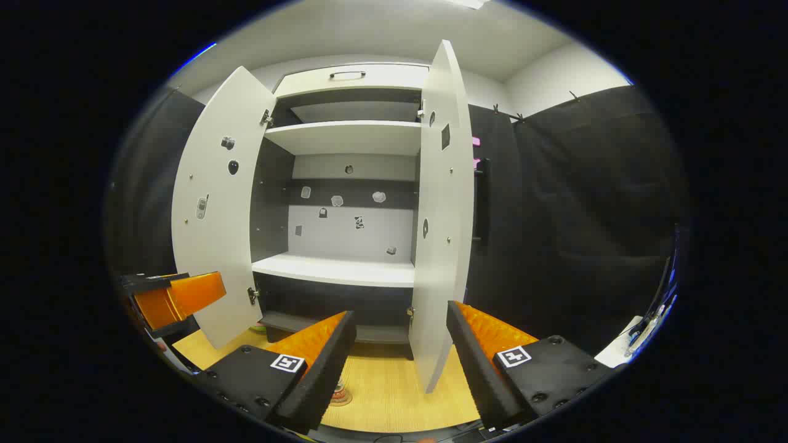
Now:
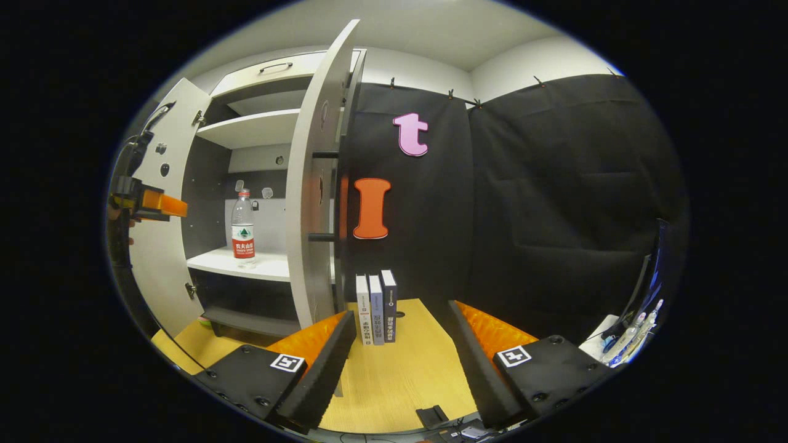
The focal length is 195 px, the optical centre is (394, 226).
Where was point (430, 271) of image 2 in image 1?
[483, 278]
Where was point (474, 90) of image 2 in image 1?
[511, 103]
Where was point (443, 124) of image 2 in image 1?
[492, 139]
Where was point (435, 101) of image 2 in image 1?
[483, 116]
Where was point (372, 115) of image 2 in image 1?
hidden
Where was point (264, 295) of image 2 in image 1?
[327, 300]
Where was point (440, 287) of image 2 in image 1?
[488, 294]
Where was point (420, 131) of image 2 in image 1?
[474, 147]
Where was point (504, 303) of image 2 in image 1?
[546, 308]
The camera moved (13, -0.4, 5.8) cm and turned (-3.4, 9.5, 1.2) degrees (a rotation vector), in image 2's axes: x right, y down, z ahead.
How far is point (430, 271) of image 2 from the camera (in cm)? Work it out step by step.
Same point in image 1: (483, 278)
Lens distortion: too large to triangulate
Depth ~ 92.8 cm
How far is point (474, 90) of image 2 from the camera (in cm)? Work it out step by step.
Same point in image 1: (511, 103)
Lens distortion: too large to triangulate
Depth ~ 122.2 cm
